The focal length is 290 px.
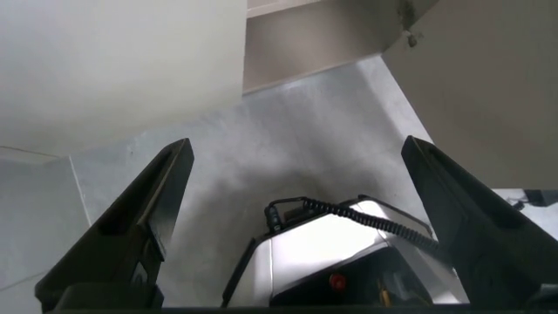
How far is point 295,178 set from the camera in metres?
0.74

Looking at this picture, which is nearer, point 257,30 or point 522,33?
point 522,33

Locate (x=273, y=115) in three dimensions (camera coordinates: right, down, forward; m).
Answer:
(-0.011, -0.116, 0.742)

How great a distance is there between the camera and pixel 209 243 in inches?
27.38

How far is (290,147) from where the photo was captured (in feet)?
2.44

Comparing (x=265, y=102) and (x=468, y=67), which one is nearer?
(x=468, y=67)

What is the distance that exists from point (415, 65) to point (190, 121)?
0.53m

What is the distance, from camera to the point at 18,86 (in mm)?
275

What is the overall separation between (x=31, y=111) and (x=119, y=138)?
0.774 ft

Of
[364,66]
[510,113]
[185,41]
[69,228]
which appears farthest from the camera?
[364,66]

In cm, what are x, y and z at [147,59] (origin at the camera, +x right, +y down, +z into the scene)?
(-14.3, -11.0, 30.9)

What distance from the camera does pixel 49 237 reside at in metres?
0.52

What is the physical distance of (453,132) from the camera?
1.831 ft

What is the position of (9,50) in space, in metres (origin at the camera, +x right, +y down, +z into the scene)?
(-0.212, -0.086, 0.221)

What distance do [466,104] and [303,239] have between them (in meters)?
0.38

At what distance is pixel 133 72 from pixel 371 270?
49.5 centimetres

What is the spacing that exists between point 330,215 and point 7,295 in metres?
0.50

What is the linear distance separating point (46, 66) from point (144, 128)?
30.3cm

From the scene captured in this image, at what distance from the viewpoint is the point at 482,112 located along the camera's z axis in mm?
479

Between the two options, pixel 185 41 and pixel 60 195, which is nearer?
pixel 185 41

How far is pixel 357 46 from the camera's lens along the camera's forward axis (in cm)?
62.3

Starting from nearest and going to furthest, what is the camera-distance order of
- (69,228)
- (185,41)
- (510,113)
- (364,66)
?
(185,41), (510,113), (69,228), (364,66)

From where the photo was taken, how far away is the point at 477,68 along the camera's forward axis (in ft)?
1.47
